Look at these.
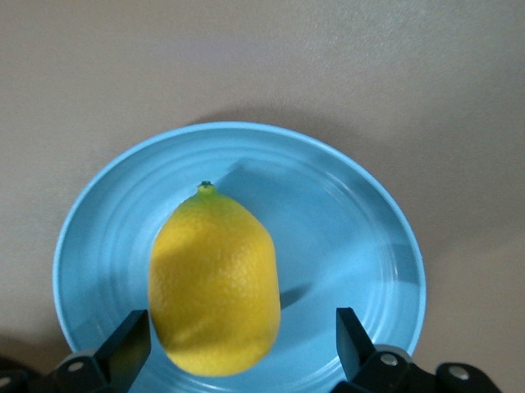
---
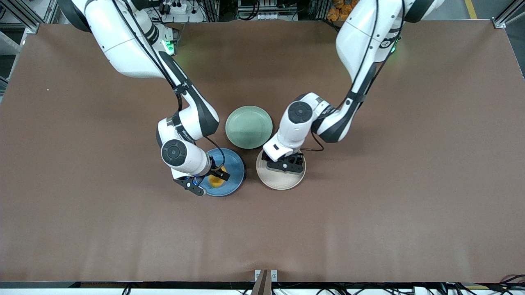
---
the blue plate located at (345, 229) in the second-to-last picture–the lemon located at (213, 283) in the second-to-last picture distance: 3 inches
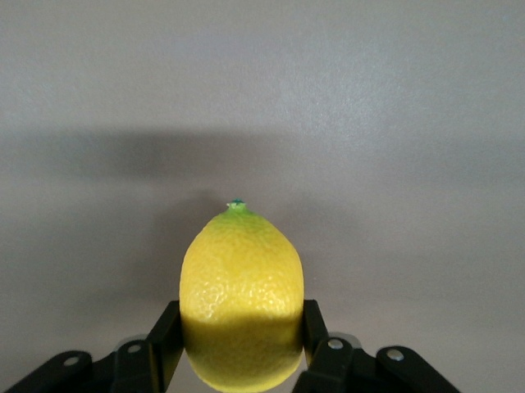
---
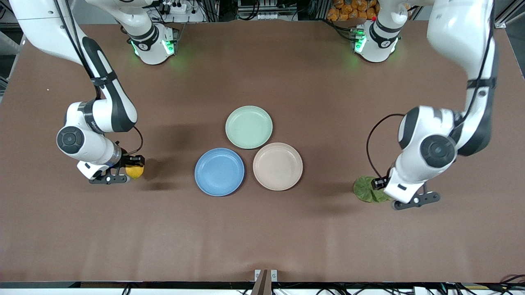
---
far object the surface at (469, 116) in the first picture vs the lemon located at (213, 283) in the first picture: the surface at (469, 116) in the first picture
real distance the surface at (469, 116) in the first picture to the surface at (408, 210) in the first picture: 2 inches
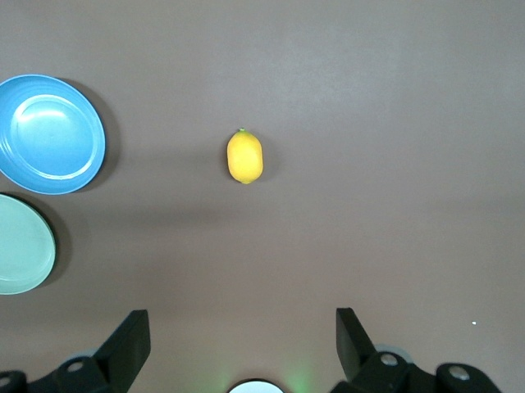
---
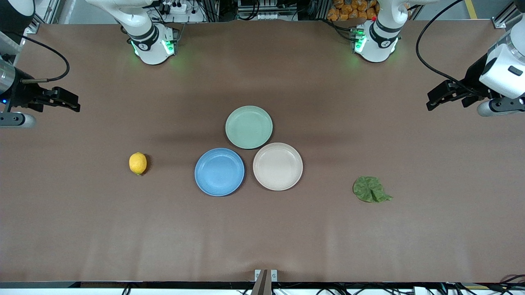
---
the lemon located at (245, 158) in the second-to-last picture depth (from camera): 20 inches
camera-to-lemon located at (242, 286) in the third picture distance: 5 inches
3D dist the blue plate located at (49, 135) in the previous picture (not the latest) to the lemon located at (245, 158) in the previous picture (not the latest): 13 inches
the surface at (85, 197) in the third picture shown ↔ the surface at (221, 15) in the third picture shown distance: 6 inches
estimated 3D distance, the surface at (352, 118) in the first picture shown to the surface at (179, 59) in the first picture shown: 4 inches
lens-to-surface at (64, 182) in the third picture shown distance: 8 inches
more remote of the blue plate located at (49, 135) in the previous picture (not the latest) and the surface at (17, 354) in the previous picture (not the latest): the surface at (17, 354) in the previous picture (not the latest)
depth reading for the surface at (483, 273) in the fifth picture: 26 inches
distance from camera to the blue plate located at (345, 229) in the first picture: 7 inches
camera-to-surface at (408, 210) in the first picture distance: 7 inches
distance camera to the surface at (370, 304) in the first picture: 7 inches
